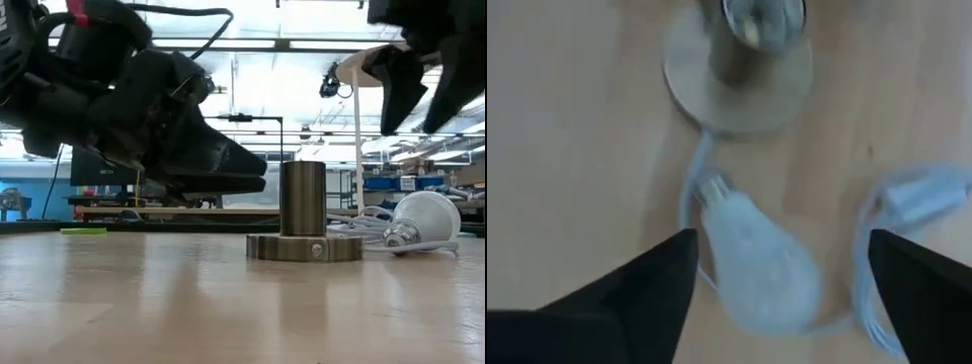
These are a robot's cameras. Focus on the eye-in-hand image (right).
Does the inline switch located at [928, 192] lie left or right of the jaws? Right
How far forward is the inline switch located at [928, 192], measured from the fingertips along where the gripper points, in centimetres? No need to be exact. 12 cm
